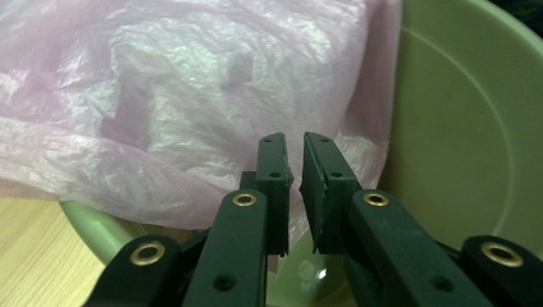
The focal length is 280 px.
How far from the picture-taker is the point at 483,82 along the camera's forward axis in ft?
0.501

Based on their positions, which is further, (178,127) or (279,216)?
(178,127)

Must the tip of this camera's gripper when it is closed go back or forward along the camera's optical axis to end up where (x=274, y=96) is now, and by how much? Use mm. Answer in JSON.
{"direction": "forward", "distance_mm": 79}

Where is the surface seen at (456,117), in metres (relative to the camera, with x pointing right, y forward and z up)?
(0.113, 0.169, 0.023)

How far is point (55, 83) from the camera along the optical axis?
0.184 meters

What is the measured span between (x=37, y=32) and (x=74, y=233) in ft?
0.590

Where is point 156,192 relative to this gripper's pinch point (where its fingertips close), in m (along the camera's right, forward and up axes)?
(-0.067, 0.026, -0.012)

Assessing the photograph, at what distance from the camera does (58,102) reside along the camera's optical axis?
7.00 inches

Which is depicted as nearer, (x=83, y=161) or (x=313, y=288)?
(x=83, y=161)

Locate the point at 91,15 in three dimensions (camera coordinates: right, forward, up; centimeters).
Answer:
(-13.3, 20.3, 10.2)

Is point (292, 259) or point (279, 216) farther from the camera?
point (292, 259)

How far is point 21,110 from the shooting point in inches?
6.92

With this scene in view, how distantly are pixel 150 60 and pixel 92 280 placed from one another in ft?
0.656

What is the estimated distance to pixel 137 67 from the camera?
7.40 inches

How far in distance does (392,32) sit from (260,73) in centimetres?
9.3

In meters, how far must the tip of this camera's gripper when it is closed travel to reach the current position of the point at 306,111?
0.088

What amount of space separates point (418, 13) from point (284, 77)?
0.093m

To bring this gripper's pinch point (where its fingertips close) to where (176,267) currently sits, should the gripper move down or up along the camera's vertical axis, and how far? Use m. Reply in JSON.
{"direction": "down", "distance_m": 0.018}

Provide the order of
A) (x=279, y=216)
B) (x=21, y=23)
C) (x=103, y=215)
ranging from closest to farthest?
(x=279, y=216) → (x=103, y=215) → (x=21, y=23)

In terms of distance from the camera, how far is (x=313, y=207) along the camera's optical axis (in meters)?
0.097

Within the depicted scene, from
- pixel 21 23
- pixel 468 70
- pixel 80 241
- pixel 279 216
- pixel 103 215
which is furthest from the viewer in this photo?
pixel 80 241

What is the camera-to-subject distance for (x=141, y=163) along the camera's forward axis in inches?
5.74

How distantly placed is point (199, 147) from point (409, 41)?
6.15 inches

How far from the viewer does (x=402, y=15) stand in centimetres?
18.2

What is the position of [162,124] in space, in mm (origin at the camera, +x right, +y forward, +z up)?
(-71, 179, 19)

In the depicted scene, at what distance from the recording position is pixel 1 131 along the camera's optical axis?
151mm

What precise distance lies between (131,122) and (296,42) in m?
0.123
